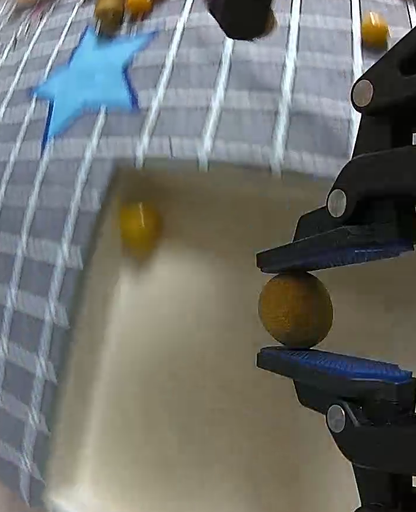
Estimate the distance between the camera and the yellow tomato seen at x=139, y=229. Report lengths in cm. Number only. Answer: 19.9
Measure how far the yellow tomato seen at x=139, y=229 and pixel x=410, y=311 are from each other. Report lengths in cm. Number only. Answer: 15.0
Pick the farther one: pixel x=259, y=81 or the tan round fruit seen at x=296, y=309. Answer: pixel x=259, y=81
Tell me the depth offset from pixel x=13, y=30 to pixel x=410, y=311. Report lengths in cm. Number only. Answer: -17.0
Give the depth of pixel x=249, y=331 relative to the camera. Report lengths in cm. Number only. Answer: 18.3
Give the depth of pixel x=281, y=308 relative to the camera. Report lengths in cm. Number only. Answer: 11.3
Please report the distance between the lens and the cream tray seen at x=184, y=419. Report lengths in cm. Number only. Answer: 18.3
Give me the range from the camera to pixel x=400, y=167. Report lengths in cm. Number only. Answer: 6.7
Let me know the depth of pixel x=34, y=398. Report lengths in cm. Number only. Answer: 22.0
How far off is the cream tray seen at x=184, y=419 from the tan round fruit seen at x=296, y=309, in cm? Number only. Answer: 10.9
